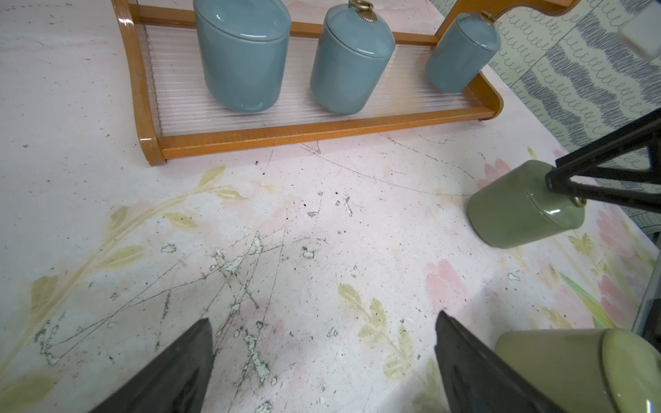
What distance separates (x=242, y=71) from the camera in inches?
7.71

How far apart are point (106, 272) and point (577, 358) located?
345 millimetres

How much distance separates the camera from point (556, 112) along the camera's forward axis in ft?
1.699

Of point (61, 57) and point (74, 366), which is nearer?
point (74, 366)

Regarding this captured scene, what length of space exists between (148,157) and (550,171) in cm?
36.4

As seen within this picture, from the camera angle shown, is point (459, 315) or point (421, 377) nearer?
point (421, 377)

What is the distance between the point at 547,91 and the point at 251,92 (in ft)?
2.160

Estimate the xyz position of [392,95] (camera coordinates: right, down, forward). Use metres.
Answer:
(0.098, -0.144, 0.341)

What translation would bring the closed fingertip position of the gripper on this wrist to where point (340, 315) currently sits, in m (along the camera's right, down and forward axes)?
(0.012, 0.041, 0.104)

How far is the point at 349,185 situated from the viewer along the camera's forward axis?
0.859 ft

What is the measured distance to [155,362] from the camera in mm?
71

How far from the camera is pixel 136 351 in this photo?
0.151m

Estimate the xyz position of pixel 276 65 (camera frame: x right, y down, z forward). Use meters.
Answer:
(-0.044, -0.114, 0.209)

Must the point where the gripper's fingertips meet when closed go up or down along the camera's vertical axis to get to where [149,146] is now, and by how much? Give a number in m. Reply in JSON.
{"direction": "up", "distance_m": 0.089}

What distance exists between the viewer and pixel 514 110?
46.4cm

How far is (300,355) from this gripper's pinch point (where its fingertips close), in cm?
10.4

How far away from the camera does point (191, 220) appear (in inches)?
7.70

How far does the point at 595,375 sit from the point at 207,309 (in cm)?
27.4

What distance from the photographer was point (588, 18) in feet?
1.442

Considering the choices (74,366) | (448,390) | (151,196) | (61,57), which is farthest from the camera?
(61,57)

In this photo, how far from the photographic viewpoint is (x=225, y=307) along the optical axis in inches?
6.96

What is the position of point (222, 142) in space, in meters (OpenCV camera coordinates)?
(-0.092, -0.048, 0.206)

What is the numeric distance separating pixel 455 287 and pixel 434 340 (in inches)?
2.34

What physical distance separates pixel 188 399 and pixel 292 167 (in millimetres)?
195

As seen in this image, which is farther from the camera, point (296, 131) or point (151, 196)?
point (296, 131)

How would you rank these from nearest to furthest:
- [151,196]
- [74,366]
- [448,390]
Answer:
1. [448,390]
2. [74,366]
3. [151,196]

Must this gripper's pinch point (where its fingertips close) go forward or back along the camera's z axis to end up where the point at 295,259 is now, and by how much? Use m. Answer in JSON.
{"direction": "forward", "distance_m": 0.113}
